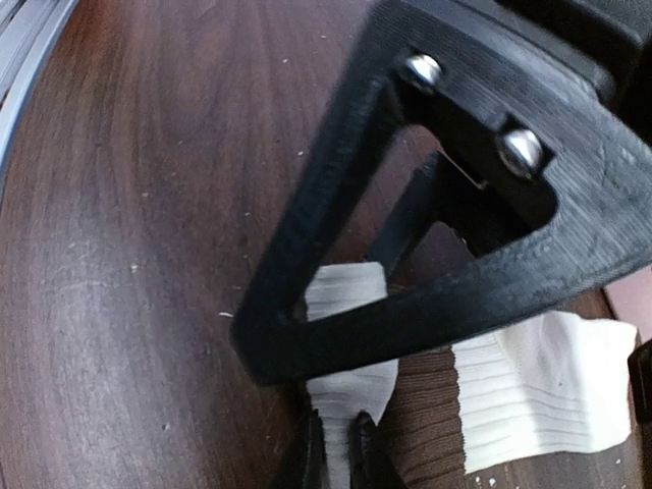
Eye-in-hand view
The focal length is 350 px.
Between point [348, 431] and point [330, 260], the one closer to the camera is point [348, 431].
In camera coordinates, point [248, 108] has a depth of 15 cm.
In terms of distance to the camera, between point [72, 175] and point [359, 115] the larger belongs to point [72, 175].
